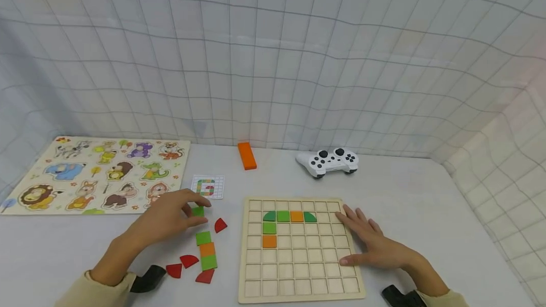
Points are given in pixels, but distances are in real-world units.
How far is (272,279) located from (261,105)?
0.392 meters

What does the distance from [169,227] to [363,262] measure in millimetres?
352

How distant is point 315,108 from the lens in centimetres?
56.1

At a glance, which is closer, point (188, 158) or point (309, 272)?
point (309, 272)

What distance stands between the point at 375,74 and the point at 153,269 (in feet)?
1.851

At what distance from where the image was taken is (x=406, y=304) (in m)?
0.386

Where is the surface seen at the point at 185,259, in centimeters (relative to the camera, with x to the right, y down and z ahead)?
(-15.3, 20.6, 43.0)

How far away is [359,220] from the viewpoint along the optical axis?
1.682 ft

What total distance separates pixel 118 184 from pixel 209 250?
0.251m

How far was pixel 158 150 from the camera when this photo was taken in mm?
601

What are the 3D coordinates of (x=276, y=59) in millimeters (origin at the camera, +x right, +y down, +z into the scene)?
(7, -199, 476)

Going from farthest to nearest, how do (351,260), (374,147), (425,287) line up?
1. (374,147)
2. (351,260)
3. (425,287)

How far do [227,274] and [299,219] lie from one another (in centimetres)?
17.8

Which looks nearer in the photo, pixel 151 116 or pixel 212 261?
pixel 212 261

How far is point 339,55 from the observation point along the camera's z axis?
1.525ft

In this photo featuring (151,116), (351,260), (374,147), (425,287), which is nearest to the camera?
(425,287)

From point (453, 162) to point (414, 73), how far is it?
1.106ft

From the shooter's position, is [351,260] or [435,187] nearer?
[351,260]

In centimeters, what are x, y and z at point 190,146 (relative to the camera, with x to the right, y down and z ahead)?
(-20.5, -1.9, 62.2)

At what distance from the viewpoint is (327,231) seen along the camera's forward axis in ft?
1.623

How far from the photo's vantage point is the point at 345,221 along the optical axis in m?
0.507

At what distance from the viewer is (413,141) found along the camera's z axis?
0.651 m

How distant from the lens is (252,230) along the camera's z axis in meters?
0.478
